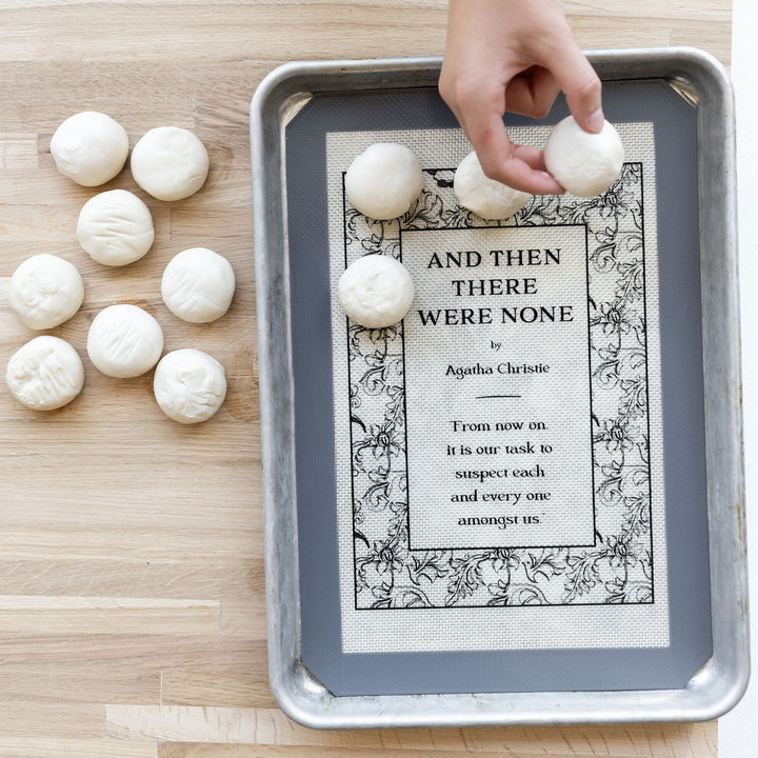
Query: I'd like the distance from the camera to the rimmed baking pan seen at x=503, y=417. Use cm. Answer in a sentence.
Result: From the viewpoint of this photo, the rimmed baking pan seen at x=503, y=417 is 51.3 cm away.
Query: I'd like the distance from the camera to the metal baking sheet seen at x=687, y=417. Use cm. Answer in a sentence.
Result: From the viewpoint of this photo, the metal baking sheet seen at x=687, y=417 is 50.9 cm away.
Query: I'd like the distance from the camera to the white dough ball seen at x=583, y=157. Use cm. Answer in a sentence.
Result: From the viewpoint of this photo, the white dough ball seen at x=583, y=157 is 45.5 cm away.
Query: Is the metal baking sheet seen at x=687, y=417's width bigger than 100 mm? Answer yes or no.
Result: Yes
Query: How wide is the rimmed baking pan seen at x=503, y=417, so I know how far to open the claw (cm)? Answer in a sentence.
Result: The rimmed baking pan seen at x=503, y=417 has a width of 23.7 cm.
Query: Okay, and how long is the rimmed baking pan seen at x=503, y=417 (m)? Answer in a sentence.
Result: Measured along its longest side, the rimmed baking pan seen at x=503, y=417 is about 0.334 m.
